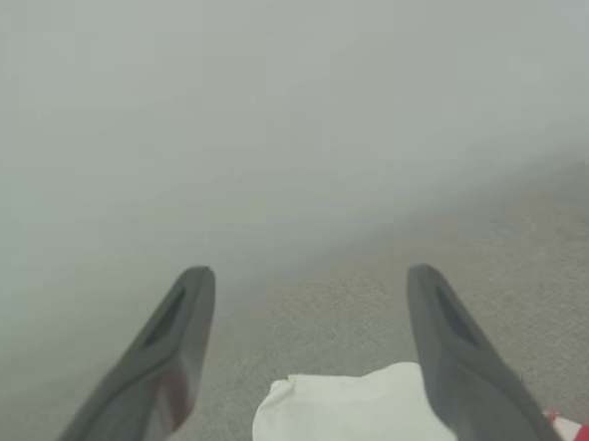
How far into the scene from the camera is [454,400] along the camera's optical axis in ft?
0.245

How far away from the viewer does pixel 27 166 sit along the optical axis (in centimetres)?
40.9

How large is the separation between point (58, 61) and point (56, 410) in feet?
0.836

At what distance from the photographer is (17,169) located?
0.407 metres

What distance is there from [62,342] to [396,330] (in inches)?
13.79

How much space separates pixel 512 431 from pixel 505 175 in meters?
0.624

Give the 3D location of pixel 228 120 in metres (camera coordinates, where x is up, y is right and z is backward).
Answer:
(0.091, -0.059, -0.455)

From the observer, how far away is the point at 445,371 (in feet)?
0.251

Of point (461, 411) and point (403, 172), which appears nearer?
point (461, 411)

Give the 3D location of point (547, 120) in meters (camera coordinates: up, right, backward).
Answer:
(0.130, 0.329, -0.615)

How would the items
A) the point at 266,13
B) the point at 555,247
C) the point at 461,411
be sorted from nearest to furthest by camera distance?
the point at 461,411 → the point at 555,247 → the point at 266,13

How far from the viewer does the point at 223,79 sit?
437 mm

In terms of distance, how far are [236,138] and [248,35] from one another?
0.092 metres

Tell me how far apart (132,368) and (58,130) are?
378 millimetres

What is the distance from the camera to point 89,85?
400mm

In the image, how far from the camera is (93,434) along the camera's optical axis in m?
0.068

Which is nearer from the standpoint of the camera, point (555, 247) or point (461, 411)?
point (461, 411)

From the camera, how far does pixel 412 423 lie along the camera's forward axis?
9.69 inches

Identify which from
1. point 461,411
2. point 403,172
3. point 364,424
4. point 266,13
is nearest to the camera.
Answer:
point 461,411

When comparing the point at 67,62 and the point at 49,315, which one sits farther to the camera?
the point at 49,315

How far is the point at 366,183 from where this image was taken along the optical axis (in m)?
0.545

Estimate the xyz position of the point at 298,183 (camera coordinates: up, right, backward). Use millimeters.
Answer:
(38, 5, -512)

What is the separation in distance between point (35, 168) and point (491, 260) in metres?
0.372
